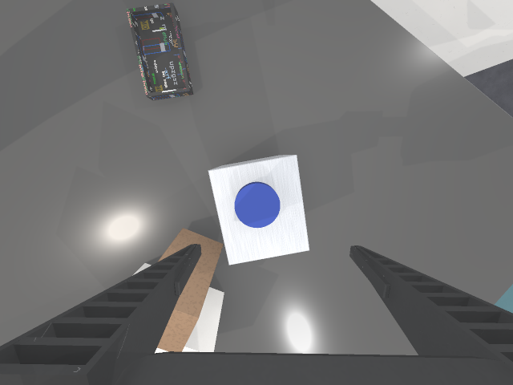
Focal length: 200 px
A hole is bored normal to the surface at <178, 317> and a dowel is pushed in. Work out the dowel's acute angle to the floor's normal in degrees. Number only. 12
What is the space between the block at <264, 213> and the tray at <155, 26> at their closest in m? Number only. 0.074
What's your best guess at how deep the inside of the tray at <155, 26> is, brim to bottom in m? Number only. 0.010
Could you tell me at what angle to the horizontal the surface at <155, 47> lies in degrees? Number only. 0
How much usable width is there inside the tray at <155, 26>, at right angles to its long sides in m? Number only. 0.035
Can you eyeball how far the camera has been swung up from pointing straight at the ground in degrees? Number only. 11
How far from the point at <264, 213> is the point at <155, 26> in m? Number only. 0.199
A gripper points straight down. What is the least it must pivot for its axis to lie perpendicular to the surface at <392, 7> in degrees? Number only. 90
